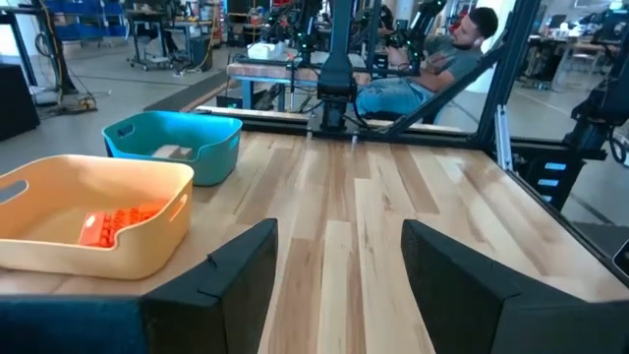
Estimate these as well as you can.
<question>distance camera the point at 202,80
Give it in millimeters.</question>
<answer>Approximately 4097 millimeters.</answer>
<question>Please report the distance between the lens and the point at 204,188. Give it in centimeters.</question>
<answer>Around 52.1 centimeters.</answer>
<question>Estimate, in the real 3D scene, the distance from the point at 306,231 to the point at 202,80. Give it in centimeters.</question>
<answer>~417.0 centimeters</answer>
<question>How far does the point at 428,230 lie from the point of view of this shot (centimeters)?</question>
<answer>9.5 centimeters, roughly.</answer>
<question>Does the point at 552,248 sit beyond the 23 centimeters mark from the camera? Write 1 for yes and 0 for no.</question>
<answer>1</answer>
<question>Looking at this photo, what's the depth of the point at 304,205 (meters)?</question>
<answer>Roughly 0.496 meters.</answer>
